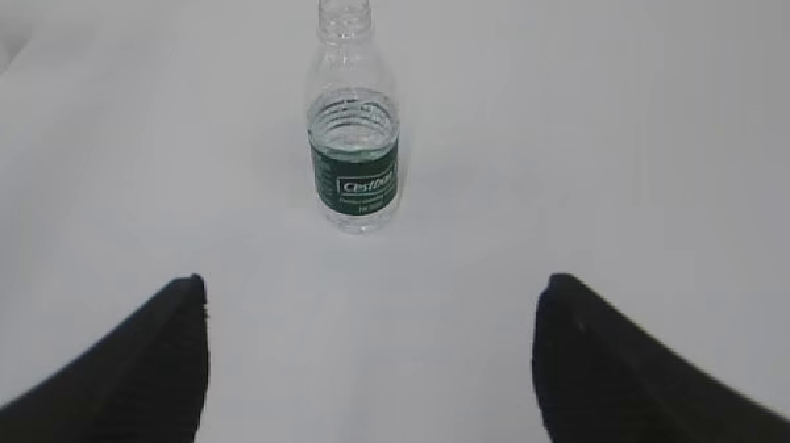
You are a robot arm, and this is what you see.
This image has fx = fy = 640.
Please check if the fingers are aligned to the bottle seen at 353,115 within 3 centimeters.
no
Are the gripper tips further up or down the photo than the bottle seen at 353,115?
down
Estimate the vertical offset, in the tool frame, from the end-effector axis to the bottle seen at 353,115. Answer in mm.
down 61 millimeters
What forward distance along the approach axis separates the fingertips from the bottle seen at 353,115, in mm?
267 millimeters
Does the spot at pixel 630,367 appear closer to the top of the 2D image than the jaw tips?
no
